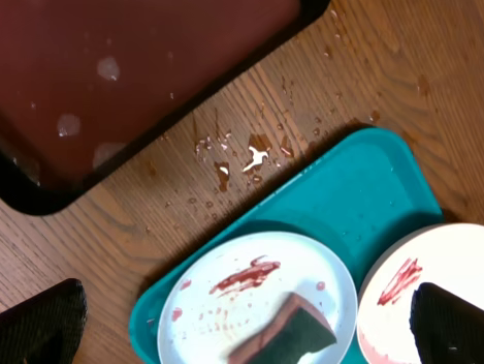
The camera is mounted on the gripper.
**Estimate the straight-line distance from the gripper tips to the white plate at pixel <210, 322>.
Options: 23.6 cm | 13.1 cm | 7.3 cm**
23.6 cm

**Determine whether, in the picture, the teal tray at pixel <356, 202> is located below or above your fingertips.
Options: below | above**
above

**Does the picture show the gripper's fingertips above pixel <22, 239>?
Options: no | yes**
no

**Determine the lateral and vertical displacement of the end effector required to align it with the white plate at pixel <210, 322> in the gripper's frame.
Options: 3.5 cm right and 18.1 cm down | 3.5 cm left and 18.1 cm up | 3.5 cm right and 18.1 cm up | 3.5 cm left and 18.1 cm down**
3.5 cm left and 18.1 cm down

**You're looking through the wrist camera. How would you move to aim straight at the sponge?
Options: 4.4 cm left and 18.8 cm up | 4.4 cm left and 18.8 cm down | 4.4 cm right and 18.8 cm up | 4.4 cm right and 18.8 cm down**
4.4 cm right and 18.8 cm down

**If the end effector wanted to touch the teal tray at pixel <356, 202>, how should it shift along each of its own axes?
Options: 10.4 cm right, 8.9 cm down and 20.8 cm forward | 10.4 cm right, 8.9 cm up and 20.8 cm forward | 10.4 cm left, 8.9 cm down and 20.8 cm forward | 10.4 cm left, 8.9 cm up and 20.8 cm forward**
10.4 cm right, 8.9 cm down and 20.8 cm forward

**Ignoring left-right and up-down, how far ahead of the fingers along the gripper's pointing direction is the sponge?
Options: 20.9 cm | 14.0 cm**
14.0 cm

